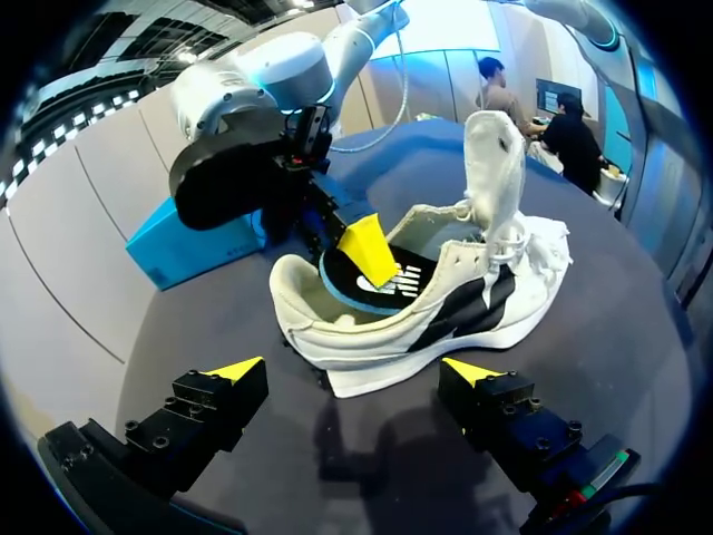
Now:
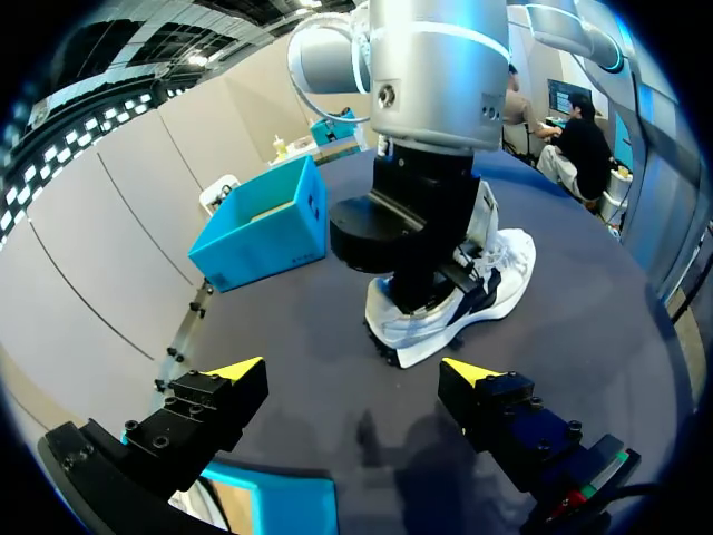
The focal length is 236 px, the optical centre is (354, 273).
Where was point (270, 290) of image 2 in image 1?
[203, 288]
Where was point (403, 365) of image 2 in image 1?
[337, 397]
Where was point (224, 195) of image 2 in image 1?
hidden
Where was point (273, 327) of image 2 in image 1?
[197, 331]
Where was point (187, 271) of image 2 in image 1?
hidden
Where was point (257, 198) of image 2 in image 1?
hidden
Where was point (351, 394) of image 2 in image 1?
[267, 429]
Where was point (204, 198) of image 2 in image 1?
hidden
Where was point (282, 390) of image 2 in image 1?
hidden
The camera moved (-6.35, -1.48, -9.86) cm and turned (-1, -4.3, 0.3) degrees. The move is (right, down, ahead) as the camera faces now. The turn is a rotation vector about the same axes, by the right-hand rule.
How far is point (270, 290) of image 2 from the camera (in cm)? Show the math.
In image 1: (203, 288)
Lens distortion: too large to triangulate
Depth by eye: about 48.4 cm
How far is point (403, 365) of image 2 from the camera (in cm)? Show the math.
In image 1: (337, 397)
Lens distortion: too large to triangulate
Depth by eye: about 28.1 cm
